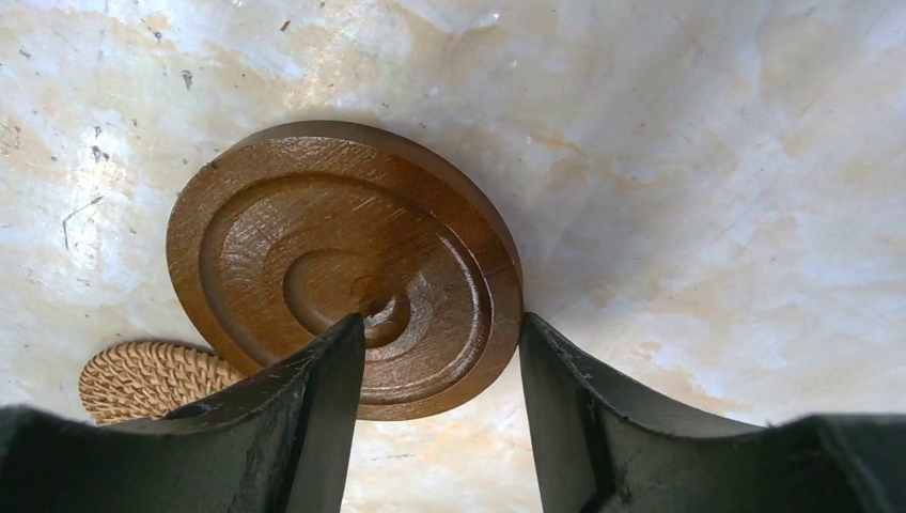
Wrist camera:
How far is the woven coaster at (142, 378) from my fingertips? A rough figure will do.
approx 0.13 metres

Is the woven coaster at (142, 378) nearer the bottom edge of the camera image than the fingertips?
yes

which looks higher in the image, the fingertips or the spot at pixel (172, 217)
the spot at pixel (172, 217)

